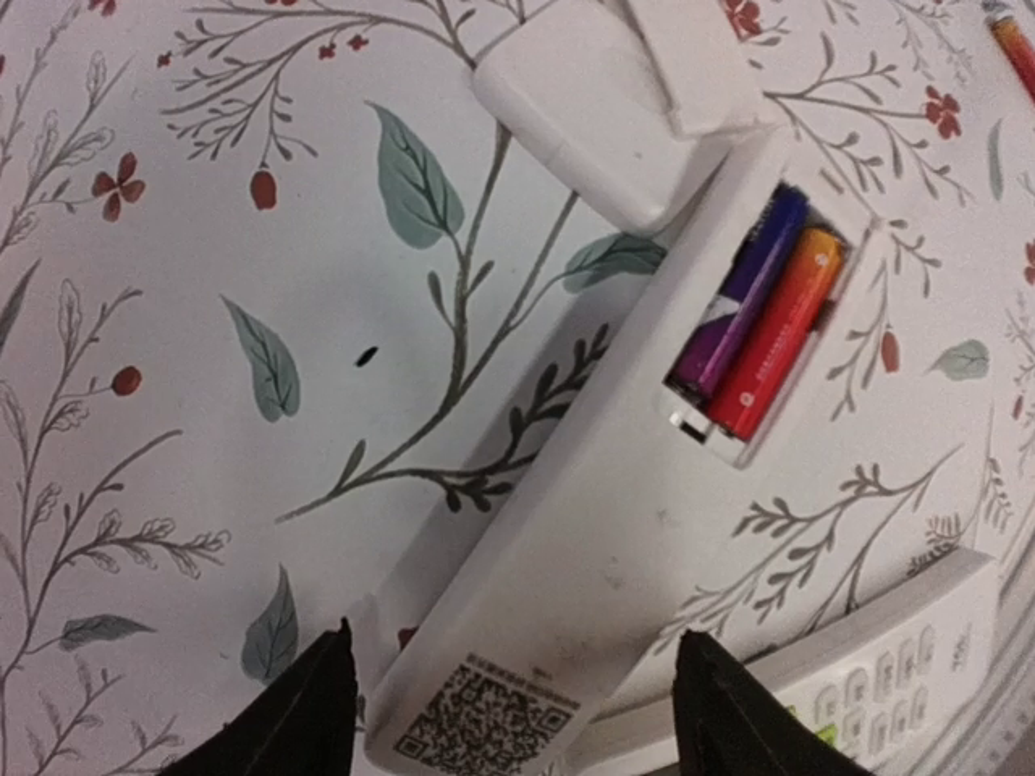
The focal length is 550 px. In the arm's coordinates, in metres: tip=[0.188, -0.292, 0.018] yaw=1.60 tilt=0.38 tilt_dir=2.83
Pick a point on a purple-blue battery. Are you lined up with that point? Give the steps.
Purple-blue battery: pixel (717, 340)
Going straight down, the gripper lands at: (515, 660)
Offset right in the picture ≈ 0.035 m
Offset up in the picture ≈ 0.059 m
Picture right, in the arm's axes = (cos(yaw), sin(yaw)) = (cos(1.60), sin(1.60)) = (-0.029, 1.000)
Picture up, in the arm's axes = (-sin(yaw), cos(yaw)) = (-1.000, -0.029)
Move = offset right × picture right + offset up × picture up = 0.035 × (-0.029, 1.000) + 0.059 × (-1.000, -0.029) = (-0.060, 0.033) m
Target = tip + move = (0.188, -0.292) + (-0.060, 0.033) = (0.128, -0.259) m
Length of the move = √((-0.060)² + 0.033²) = 0.068 m
Lined up (within 0.02 m)? 0.068 ≥ 0.02, so no
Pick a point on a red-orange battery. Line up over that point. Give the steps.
Red-orange battery: pixel (741, 403)
Going straight down, the gripper lands at: (515, 660)
Offset right in the picture ≈ 0.039 m
Offset up in the picture ≈ 0.048 m
Picture right, in the arm's axes = (cos(yaw), sin(yaw)) = (cos(1.60), sin(1.60)) = (-0.029, 1.000)
Picture up, in the arm's axes = (-sin(yaw), cos(yaw)) = (-1.000, -0.029)
Move = offset right × picture right + offset up × picture up = 0.039 × (-0.029, 1.000) + 0.048 × (-1.000, -0.029) = (-0.049, 0.038) m
Target = tip + move = (0.188, -0.292) + (-0.049, 0.038) = (0.139, -0.254) m
Length of the move = √((-0.049)² + 0.038²) = 0.062 m
Lined up before moving (within 0.02 m)? 0.062 ≥ 0.02, so no
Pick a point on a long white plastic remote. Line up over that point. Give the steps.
Long white plastic remote: pixel (893, 670)
Going straight down, the gripper lands at: (515, 660)
Offset right in the picture ≈ 0.100 m
Offset up in the picture ≈ -0.025 m
Picture right, in the arm's axes = (cos(yaw), sin(yaw)) = (cos(1.60), sin(1.60)) = (-0.029, 1.000)
Picture up, in the arm's axes = (-sin(yaw), cos(yaw)) = (-1.000, -0.029)
Move = offset right × picture right + offset up × picture up = 0.100 × (-0.029, 1.000) + (-0.025) × (-1.000, -0.029) = (0.022, 0.101) m
Target = tip + move = (0.188, -0.292) + (0.022, 0.101) = (0.210, -0.191) m
Length of the move = √(0.022² + 0.101²) = 0.103 m
Lined up before moving (within 0.02 m)? 0.103 ≥ 0.02, so no
